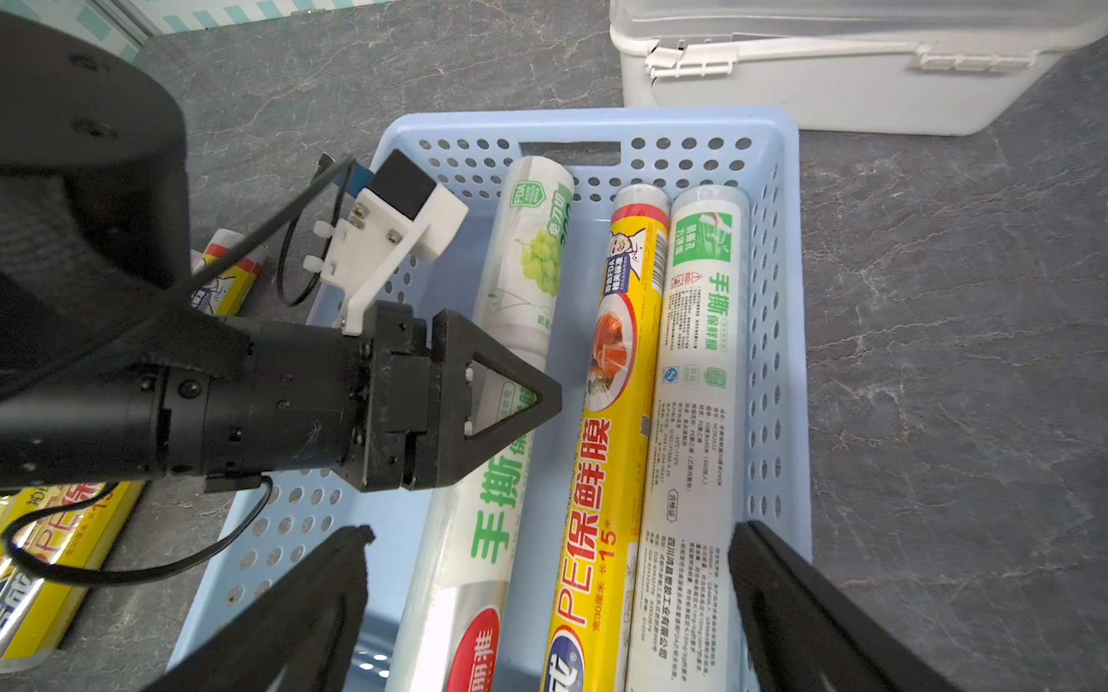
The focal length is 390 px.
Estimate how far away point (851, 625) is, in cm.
6.3
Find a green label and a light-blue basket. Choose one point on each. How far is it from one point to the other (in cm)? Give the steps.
Green label: at (702, 241), depth ≈ 23.2 cm
Light-blue basket: at (671, 147), depth ≈ 23.8 cm
Gap in the image plane ≈ 5.7 cm
Depth gap = 23.8 - 23.2 = 0.6 cm
Total distance = √(gap in the image plane² + depth gap²) = √(5.7² + 0.6²) = 5.7 cm
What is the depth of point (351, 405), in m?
0.148
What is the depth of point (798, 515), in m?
0.146
